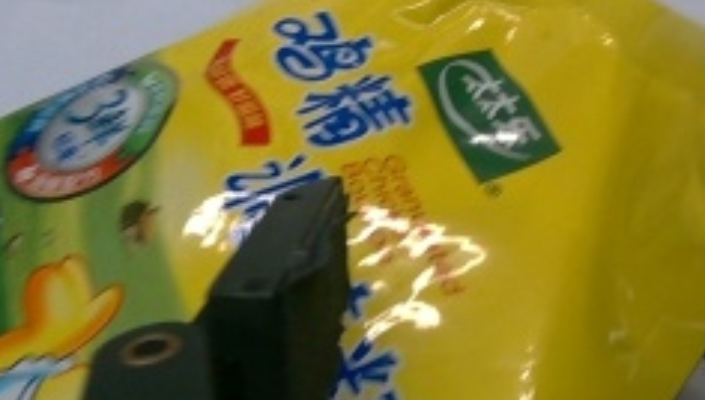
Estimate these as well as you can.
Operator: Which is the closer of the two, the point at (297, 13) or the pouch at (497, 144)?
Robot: I'd say the pouch at (497, 144).
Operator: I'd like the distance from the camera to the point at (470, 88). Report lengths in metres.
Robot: Depth: 0.14 metres.
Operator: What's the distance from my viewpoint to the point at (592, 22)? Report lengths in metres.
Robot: Around 0.14 metres.
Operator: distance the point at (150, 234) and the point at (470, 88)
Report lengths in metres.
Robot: ~0.07 metres
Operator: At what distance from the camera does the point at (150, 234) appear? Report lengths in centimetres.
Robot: Depth: 13 centimetres.
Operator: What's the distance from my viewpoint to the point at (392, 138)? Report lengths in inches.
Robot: Somewhere near 5 inches.
